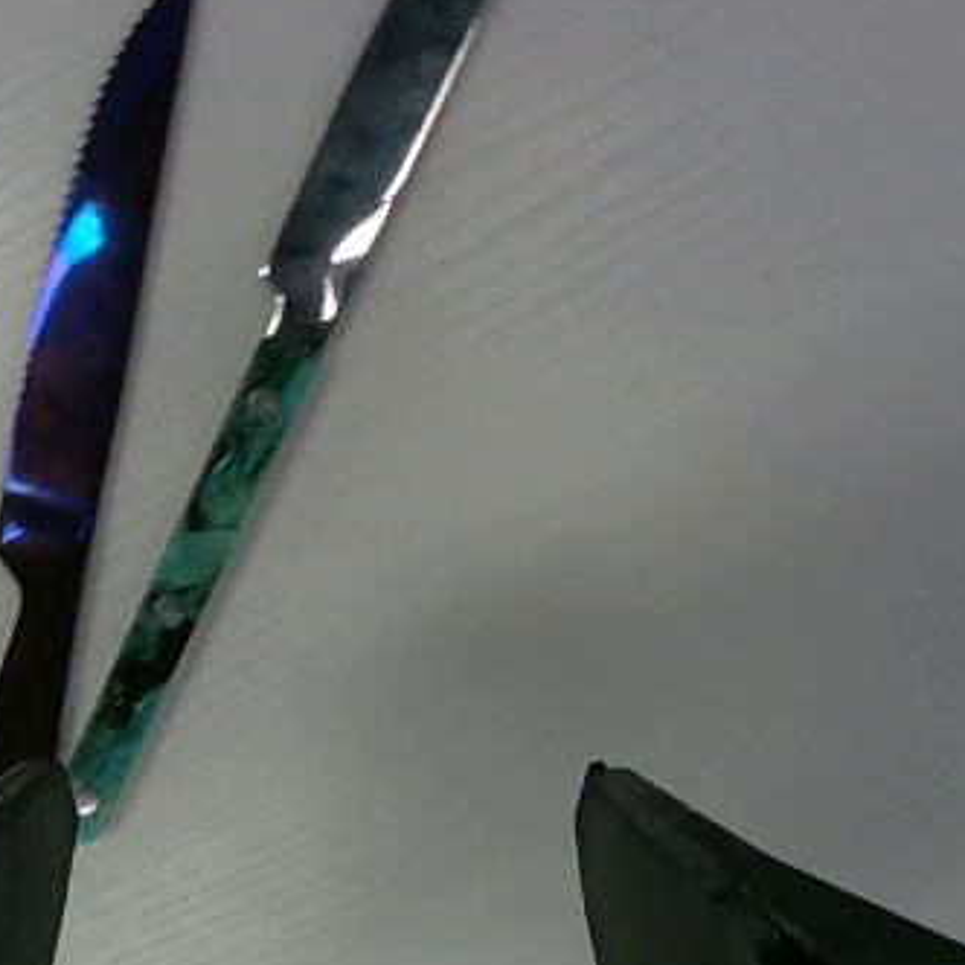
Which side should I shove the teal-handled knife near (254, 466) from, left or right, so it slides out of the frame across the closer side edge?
right
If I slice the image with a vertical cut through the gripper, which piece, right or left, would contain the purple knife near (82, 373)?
left
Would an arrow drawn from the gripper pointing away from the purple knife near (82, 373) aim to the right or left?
right
